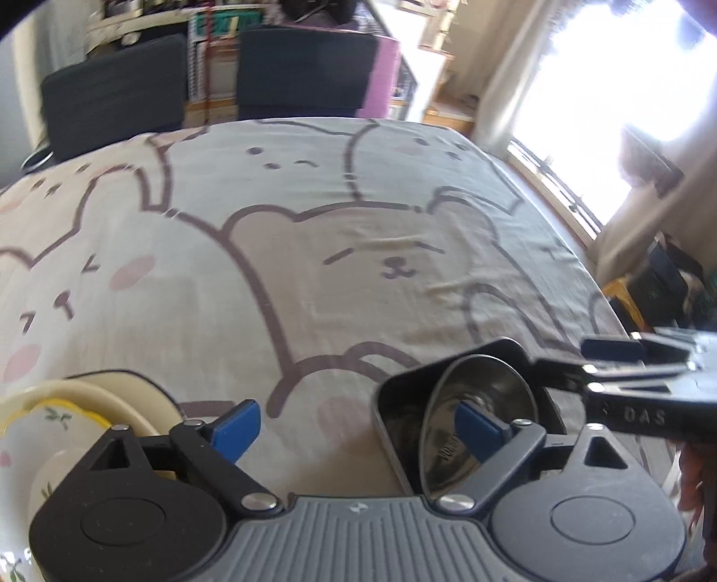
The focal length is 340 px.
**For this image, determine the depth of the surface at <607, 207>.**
179.6 centimetres

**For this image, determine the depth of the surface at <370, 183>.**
39.1 centimetres

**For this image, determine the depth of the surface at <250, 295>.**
27.1 centimetres

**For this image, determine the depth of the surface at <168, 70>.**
52.2 centimetres

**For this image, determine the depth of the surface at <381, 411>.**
20.7 centimetres

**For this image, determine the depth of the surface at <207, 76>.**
128.7 centimetres

